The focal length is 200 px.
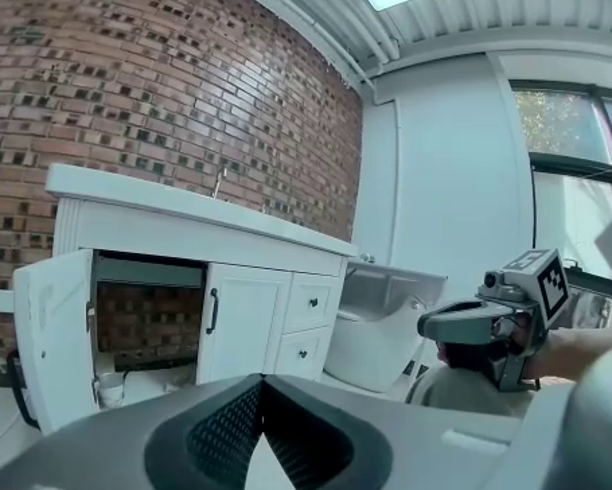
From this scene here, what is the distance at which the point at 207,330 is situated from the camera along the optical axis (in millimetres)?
445

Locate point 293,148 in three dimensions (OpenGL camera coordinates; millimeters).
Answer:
(-64, 641, -1323)

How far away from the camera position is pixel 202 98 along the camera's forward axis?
82.2 cm

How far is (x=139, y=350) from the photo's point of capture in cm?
63.2

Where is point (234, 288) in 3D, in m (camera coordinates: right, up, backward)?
(-0.189, -0.115, -0.509)

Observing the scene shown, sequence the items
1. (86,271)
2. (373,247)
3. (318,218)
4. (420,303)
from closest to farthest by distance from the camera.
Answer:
(86,271), (420,303), (318,218), (373,247)

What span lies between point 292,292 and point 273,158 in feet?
2.86

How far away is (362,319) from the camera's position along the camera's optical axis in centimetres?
111.4

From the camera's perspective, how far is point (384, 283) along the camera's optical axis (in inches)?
65.81

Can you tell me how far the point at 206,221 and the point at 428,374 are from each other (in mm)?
497

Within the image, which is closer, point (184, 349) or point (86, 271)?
point (86, 271)

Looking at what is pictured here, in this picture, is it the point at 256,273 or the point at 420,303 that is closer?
the point at 256,273

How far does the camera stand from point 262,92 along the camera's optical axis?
110.2 centimetres

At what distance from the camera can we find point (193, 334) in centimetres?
84.5

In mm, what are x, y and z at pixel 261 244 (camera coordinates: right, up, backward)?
(-124, 4, -563)

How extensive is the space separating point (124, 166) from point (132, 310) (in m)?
0.60

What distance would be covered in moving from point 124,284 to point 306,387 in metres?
0.89

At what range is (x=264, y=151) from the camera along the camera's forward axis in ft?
3.73

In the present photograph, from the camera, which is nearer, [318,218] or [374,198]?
[318,218]

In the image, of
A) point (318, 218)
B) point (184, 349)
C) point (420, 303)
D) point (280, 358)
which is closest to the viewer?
point (280, 358)

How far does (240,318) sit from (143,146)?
79.9 cm

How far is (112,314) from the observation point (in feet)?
1.82

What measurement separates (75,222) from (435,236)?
194.5 cm
